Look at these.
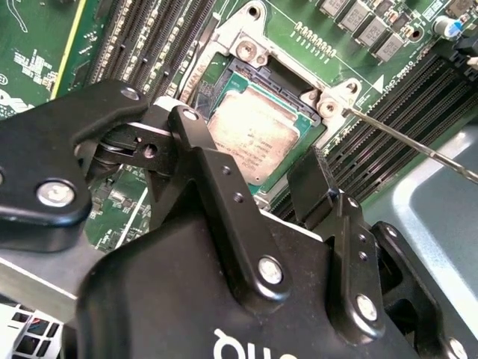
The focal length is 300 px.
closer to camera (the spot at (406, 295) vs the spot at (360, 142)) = The spot at (406, 295)
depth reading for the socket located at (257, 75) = 133 mm
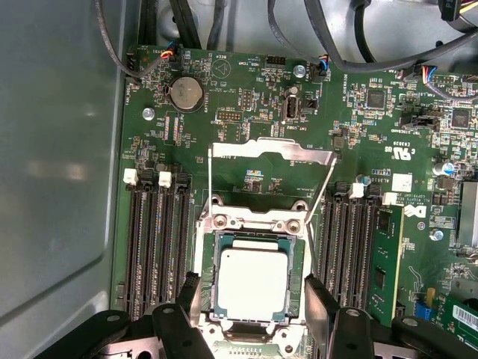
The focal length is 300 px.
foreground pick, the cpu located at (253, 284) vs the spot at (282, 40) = The spot at (282, 40)
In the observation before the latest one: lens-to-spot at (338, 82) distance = 138 mm
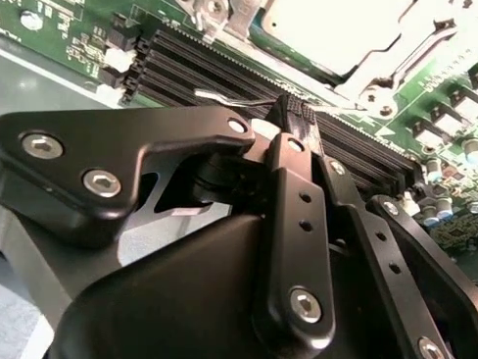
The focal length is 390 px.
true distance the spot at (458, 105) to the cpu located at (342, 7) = 63 mm
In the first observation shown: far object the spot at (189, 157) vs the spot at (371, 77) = The spot at (371, 77)
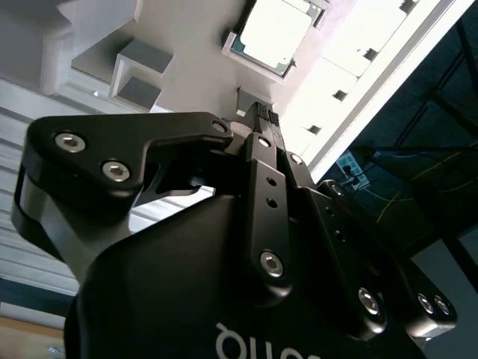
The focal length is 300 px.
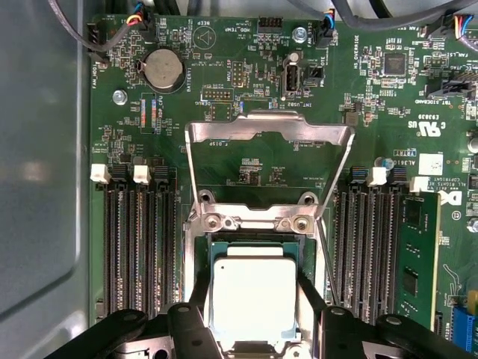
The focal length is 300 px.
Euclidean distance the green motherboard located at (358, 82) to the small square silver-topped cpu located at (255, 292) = 125 mm
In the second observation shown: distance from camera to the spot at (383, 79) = 194 mm
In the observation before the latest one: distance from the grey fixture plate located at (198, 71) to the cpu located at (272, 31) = 71 mm
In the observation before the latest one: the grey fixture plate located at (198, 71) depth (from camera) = 251 mm
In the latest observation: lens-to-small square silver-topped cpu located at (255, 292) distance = 154 mm
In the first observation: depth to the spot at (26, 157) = 62 mm
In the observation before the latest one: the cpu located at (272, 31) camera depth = 216 mm
